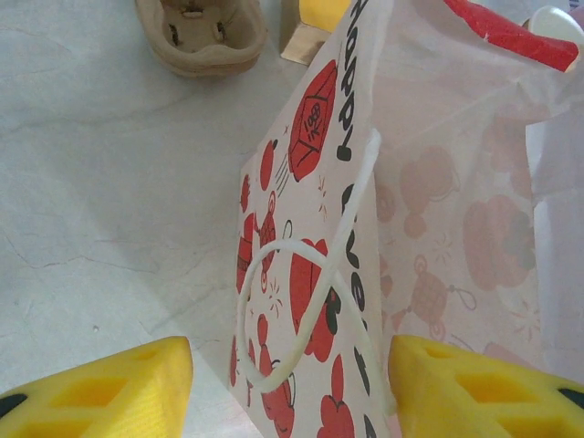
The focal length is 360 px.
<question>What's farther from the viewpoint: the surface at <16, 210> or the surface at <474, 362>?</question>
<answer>The surface at <16, 210></answer>
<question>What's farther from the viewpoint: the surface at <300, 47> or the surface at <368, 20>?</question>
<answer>The surface at <300, 47></answer>
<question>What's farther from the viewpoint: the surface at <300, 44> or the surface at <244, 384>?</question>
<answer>The surface at <300, 44></answer>
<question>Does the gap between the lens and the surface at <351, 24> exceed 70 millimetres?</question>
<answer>Yes</answer>
